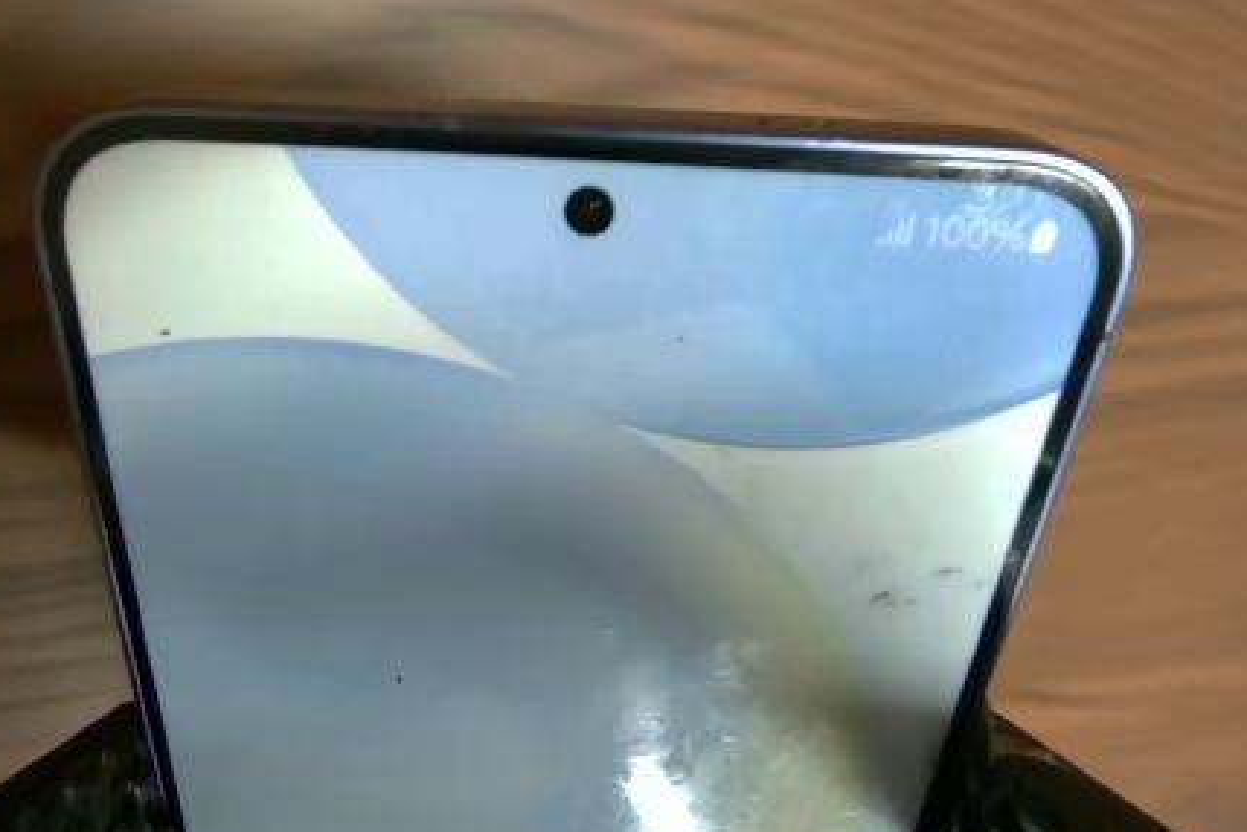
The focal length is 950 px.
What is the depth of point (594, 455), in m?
0.07
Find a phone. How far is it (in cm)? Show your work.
Pixel: (582, 400)
Endpoints: (100, 523), (1042, 523)
Apparent span = 1042 − 100 = 942 px
Real span ≈ 7.4 cm
Depth = focal length × real span ÷ apparent span = 950 × 7.4 ÷ 942 = 7.5 cm
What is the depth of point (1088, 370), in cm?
7.0
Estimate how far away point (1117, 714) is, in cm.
27.4
